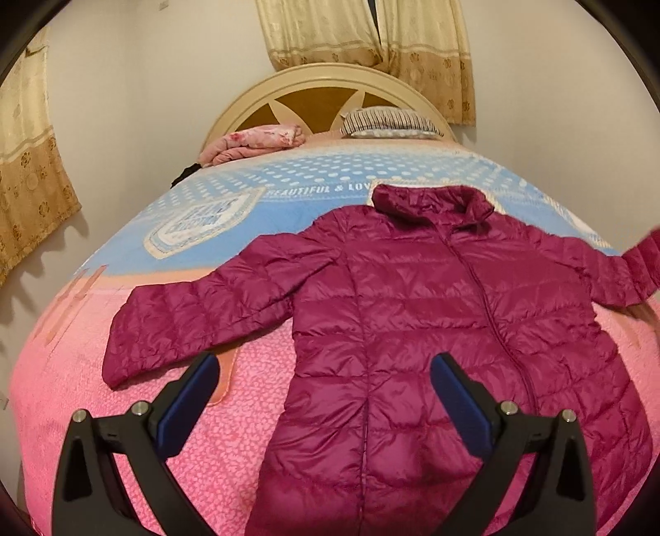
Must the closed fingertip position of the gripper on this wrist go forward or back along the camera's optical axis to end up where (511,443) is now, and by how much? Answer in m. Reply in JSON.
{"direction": "back", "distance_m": 0.086}

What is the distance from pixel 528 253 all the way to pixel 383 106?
1509 mm

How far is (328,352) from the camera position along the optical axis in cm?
22.3

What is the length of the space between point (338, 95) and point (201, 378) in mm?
1859

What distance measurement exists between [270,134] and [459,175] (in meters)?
0.962

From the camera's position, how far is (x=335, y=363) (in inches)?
8.48

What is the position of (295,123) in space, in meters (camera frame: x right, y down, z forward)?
(-0.188, -1.080, 1.498)

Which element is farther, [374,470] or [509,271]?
[509,271]

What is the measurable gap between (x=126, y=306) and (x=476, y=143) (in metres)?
2.267

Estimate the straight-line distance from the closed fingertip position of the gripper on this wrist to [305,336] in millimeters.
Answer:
119

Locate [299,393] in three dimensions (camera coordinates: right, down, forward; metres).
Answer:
(-0.019, 0.095, 0.198)

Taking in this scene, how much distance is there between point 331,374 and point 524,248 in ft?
1.190

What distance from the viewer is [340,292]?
0.281 meters

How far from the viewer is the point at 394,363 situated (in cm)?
20.6

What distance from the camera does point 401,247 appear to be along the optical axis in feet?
1.130

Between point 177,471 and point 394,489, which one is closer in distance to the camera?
point 394,489

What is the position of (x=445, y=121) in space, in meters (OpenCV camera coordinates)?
(0.897, -1.163, 1.412)

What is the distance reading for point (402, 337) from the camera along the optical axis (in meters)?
0.225

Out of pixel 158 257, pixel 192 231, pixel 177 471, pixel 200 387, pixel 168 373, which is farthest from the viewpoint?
pixel 192 231

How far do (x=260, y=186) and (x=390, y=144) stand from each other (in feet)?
2.553

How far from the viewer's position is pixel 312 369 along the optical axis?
0.214 meters

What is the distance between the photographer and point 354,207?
0.435 meters

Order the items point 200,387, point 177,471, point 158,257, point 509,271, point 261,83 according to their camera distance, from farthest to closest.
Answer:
point 261,83, point 158,257, point 509,271, point 177,471, point 200,387

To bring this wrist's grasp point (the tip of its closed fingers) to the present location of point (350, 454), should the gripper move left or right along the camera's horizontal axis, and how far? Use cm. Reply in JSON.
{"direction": "right", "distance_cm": 2.1}

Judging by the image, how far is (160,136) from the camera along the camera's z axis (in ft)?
5.241

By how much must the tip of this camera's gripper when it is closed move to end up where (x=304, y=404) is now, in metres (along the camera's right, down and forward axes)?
(-0.015, 0.067, 0.060)
